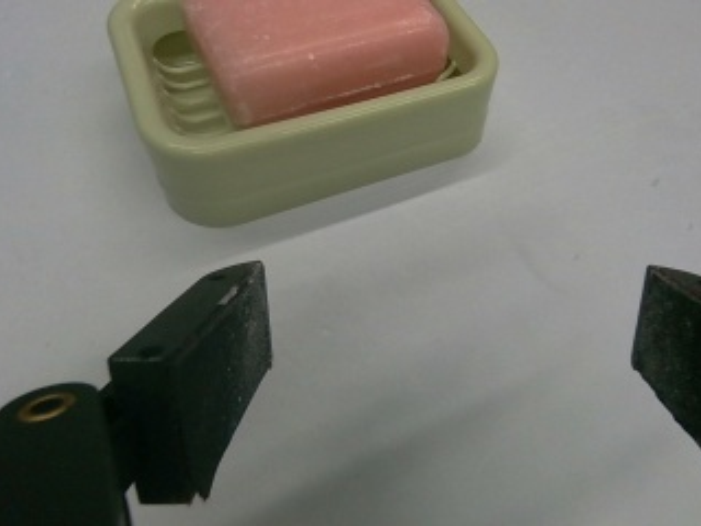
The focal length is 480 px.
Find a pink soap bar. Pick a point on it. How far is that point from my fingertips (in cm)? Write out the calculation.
Where the fingertips would meet: at (445, 294), depth ≈ 11.4 cm
Pink soap bar: at (303, 58), depth ≈ 14.1 cm
Forward = object depth - fingertip depth = 14.1 - 11.4 = 2.7 cm
Right of the fingertips ≈ -4.0 cm
Down from the fingertips ≈ -6.9 cm
Total distance = √(forward² + right² + down²) = √(2.7² + (-4.0)² + (-6.9)²) = 8.4 cm
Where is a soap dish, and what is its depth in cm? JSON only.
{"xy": [235, 174], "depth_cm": 14.3}
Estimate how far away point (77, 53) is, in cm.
19.2
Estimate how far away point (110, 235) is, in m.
0.153
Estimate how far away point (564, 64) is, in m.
0.221
